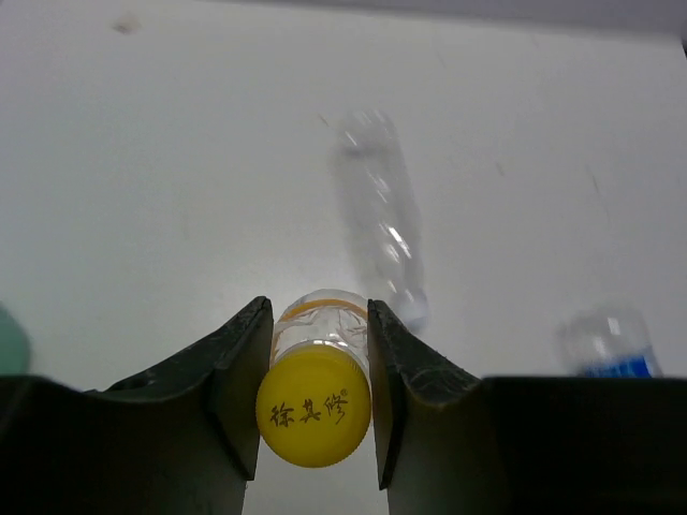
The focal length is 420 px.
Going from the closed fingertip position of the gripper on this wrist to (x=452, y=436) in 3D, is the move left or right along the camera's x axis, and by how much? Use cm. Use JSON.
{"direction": "right", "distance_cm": 1.8}

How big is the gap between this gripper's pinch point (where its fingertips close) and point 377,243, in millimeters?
279

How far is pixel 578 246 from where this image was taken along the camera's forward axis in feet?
1.429

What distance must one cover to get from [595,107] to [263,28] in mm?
402

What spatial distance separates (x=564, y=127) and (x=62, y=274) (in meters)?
0.552

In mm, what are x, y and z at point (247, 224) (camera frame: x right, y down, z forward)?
(-87, -37, 419)

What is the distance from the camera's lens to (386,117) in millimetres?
467

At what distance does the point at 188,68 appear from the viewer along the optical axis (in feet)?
1.541

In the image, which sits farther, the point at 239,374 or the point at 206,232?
the point at 206,232

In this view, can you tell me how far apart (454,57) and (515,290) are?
0.287 m

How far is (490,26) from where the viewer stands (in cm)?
51.7

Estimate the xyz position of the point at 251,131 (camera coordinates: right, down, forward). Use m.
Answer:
(-0.090, -0.139, 0.450)

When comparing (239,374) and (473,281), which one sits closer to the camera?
(239,374)

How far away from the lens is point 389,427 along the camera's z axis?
0.079 metres

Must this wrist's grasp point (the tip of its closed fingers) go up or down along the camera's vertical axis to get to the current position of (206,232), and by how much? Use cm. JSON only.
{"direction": "up", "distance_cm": 4.6}

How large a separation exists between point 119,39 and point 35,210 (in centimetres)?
22.0

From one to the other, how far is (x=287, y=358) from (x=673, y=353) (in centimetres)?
46.1

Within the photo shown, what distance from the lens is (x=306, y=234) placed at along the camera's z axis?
1.378 ft

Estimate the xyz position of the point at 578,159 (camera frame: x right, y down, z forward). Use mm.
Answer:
(272, -115, 468)

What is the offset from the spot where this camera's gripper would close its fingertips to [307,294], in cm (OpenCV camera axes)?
(-2.1, 1.5, 25.2)

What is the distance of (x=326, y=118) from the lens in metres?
0.461

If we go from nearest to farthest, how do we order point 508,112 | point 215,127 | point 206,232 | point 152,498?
point 152,498 < point 206,232 < point 215,127 < point 508,112

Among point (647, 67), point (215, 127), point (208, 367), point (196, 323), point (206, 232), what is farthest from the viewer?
point (647, 67)

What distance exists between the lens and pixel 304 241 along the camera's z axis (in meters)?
0.417

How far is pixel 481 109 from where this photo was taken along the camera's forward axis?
47.9 cm

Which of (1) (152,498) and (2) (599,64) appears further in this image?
(2) (599,64)

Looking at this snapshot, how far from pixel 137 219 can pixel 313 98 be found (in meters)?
0.228
